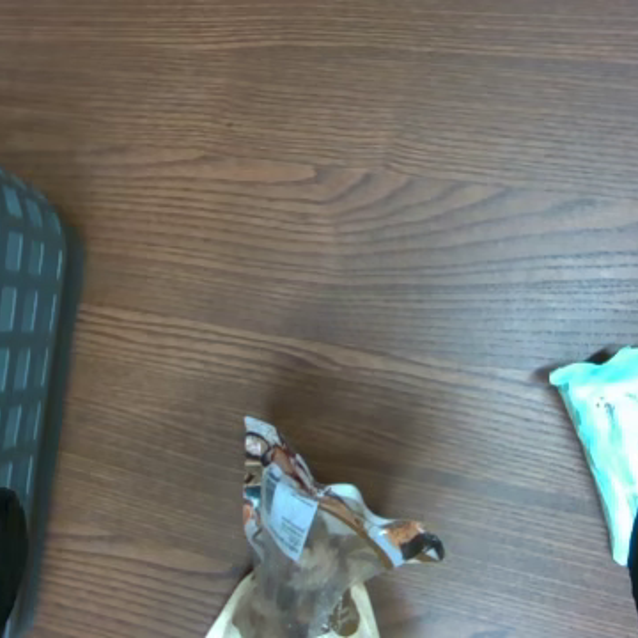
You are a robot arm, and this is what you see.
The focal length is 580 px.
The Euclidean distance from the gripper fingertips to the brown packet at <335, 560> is 23.2 cm.
